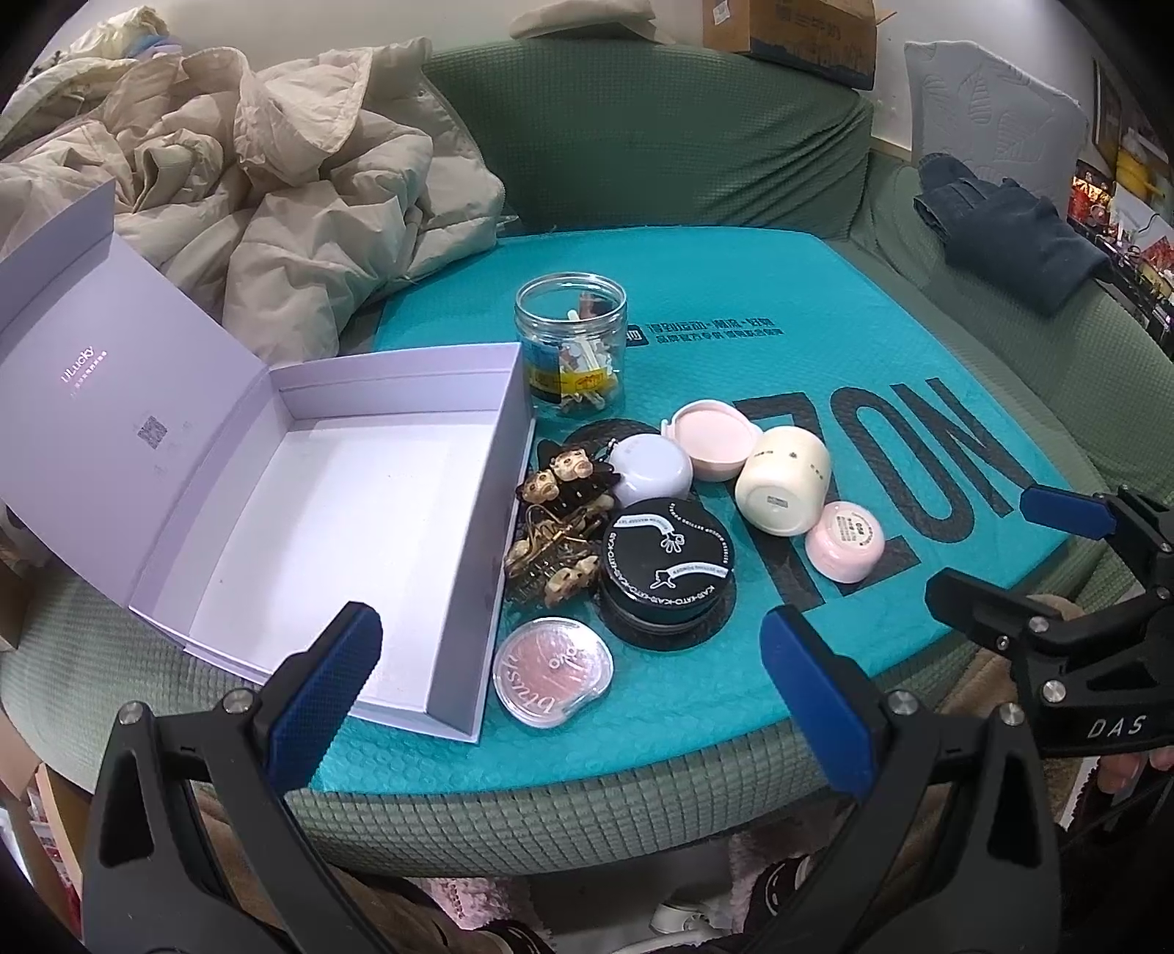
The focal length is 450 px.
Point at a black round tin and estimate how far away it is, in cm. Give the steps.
Position in the image: (666, 551)
Opposite edges: (664, 648), (671, 498)
Size in pixels = √((671 − 664)² + (648 − 498)²) = 150 px
Actual size ≈ 8.1 cm
Distance from the camera = focal length × actual size ÷ size in pixels = 450 × 8.1 ÷ 150 = 24.3 cm
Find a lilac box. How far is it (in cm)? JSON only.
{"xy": [230, 498], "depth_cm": 27.2}
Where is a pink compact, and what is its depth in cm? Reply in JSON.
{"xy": [552, 664], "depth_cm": 20.6}
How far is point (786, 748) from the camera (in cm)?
18.7
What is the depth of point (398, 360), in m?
0.305
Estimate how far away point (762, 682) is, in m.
0.201
